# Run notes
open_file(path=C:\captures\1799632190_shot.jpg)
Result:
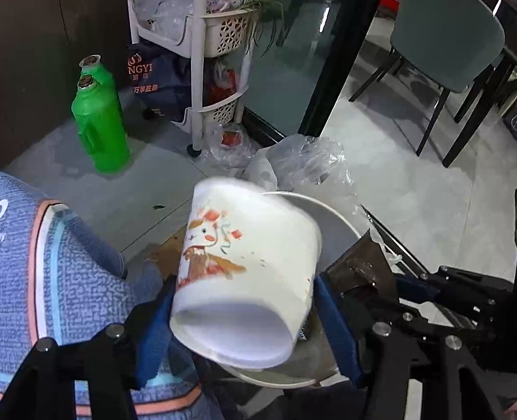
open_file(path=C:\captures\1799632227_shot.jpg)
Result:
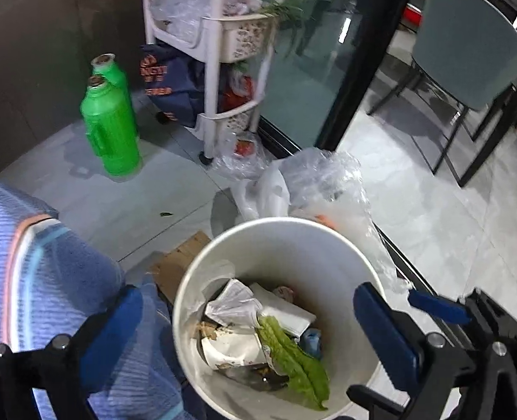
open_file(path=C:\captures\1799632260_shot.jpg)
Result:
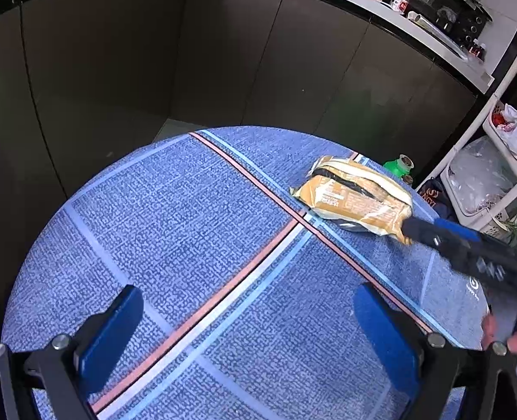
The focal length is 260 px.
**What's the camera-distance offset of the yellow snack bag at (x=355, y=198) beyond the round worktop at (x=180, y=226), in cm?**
3.4 cm.

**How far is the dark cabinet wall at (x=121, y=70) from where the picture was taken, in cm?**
48.7 cm.

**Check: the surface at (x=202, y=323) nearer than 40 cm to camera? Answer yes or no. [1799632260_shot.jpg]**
Yes.

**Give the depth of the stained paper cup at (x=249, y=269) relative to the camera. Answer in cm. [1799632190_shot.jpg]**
9.3 cm.

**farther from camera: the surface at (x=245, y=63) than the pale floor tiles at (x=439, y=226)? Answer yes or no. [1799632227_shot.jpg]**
No.

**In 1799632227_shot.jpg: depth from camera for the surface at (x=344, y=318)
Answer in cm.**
28.6 cm.

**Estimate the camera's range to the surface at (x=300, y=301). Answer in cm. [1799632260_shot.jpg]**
20.3 cm.

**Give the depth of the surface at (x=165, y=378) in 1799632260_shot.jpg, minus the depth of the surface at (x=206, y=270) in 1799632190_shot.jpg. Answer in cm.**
4.6 cm.

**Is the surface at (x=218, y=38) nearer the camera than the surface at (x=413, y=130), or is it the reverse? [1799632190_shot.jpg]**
The surface at (x=218, y=38).

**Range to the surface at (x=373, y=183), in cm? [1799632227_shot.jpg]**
96.9 cm.

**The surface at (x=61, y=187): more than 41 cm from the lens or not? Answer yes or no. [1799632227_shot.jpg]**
Yes.

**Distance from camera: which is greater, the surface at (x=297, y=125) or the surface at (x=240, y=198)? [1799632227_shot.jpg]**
The surface at (x=297, y=125).

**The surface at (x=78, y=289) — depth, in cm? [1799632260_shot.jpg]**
15.2 cm.

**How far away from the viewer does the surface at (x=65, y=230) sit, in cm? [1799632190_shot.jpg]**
12.9 cm.

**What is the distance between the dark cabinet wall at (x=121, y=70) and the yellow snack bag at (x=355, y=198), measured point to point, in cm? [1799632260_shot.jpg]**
57.5 cm.

